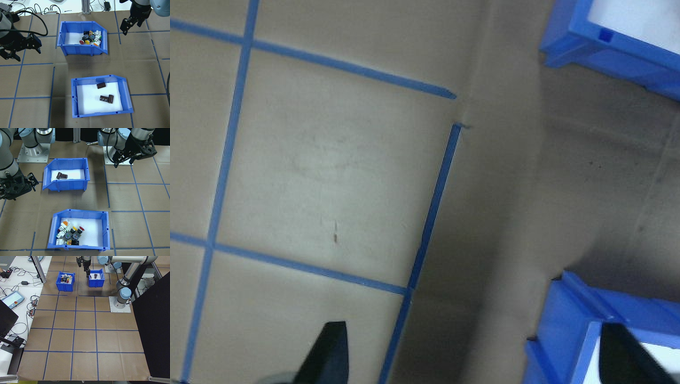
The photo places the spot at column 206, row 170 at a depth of 18.3 in.
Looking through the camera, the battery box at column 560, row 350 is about 16.7 in away.
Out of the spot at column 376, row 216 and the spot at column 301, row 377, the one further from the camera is the spot at column 376, row 216.
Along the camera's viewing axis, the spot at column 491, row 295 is 19.3 in out.
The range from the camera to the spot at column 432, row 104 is 17.9 in.
